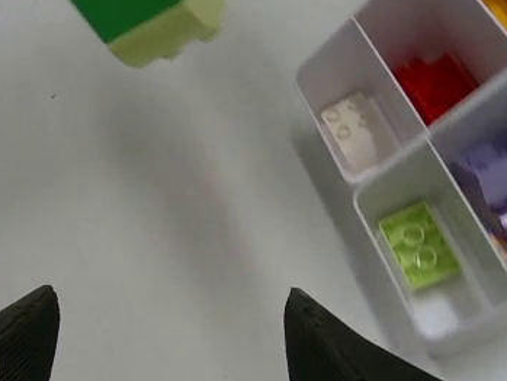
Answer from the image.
(1) If a vertical line swept across the image from right to left, which would it hit last: the pale yellow-green lego at (195, 19) or the green lego at (427, 262)?
Solution: the pale yellow-green lego
(2) Seen from the camera, does reaching the pale yellow-green lego at (195, 19) from its right put the hand between the green lego at (427, 262) and the pale yellow-green lego at (195, 19)?
Solution: yes
